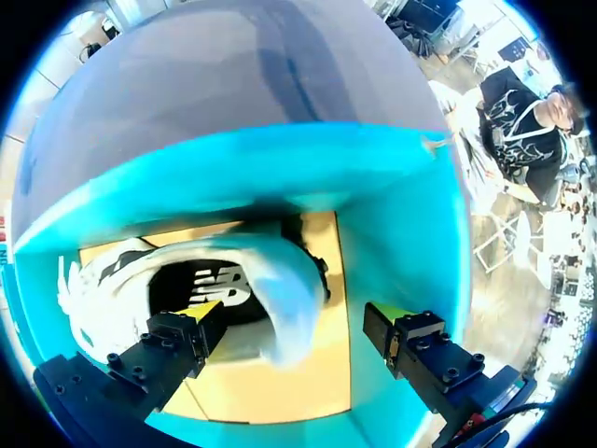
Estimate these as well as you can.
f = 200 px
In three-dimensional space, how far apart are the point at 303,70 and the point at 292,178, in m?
0.217 meters.
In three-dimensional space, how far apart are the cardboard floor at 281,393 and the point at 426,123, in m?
0.412 meters.
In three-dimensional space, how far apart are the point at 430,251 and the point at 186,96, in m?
0.286 meters.
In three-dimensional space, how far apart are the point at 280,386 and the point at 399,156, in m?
0.248 meters.
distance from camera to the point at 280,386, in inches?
7.0 inches.
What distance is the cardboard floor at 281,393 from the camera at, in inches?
6.9 inches.
